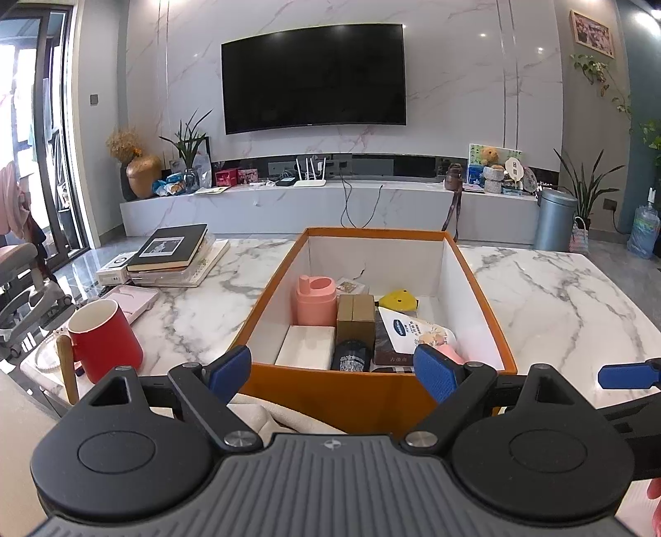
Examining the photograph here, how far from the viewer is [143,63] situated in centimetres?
173.4

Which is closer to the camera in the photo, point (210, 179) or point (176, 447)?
point (176, 447)

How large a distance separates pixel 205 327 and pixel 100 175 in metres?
2.52

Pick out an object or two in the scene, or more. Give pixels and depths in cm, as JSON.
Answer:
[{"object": "white flat box", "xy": [305, 347], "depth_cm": 35.0}, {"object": "yellow toy", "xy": [398, 300], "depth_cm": 44.5}, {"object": "brown carton", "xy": [355, 316], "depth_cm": 34.8}, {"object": "dark can", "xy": [350, 355], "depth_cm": 33.1}, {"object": "pink cup", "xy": [315, 299], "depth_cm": 37.1}, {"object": "red mug", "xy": [103, 340], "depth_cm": 28.5}]

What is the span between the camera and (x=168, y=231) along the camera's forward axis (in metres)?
0.68

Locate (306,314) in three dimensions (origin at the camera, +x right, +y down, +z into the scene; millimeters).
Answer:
(-31, 47, 380)

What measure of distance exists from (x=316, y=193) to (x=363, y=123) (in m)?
0.54

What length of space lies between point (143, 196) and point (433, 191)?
7.048 feet

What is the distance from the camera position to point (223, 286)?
54.9 centimetres

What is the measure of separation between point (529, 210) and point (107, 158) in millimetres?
3257

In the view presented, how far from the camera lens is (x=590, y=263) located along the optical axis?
1.912 feet

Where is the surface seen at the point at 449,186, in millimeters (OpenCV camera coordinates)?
(720, -549, 1739)

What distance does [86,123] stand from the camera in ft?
5.50

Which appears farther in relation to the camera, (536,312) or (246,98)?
(246,98)

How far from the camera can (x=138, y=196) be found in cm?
208.1

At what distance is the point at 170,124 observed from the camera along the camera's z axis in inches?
76.81

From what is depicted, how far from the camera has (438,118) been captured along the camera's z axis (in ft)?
5.62

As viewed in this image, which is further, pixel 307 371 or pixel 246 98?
pixel 246 98
